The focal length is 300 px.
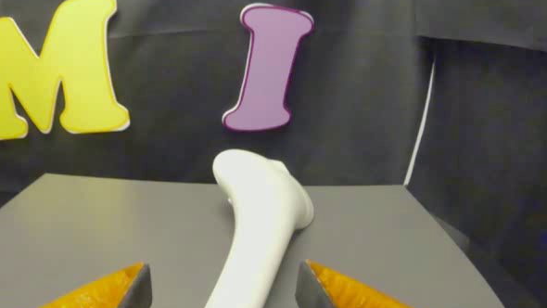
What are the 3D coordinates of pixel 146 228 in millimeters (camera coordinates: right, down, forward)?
(-115, 80, 248)

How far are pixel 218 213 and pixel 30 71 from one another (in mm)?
493

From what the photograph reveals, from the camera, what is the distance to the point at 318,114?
0.615 m

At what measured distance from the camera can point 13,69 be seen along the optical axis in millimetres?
391

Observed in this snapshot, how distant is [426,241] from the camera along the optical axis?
0.239 meters

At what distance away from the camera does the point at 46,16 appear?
0.386 m

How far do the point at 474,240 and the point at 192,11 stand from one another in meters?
0.702

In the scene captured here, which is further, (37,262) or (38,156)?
(38,156)

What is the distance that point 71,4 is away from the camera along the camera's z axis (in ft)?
1.294

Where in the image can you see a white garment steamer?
[246,269]

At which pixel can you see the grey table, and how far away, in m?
(73, 231), 0.226 m

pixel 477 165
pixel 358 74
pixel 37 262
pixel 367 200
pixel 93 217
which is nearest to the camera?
pixel 37 262

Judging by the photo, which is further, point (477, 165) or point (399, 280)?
point (477, 165)

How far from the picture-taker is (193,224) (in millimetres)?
265

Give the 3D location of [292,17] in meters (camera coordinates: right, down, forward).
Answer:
(0.045, -0.296, 0.512)

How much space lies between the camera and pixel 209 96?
55.0 centimetres

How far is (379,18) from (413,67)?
0.135 m

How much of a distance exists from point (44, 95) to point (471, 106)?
807 mm

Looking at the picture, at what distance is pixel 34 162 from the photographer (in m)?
0.491
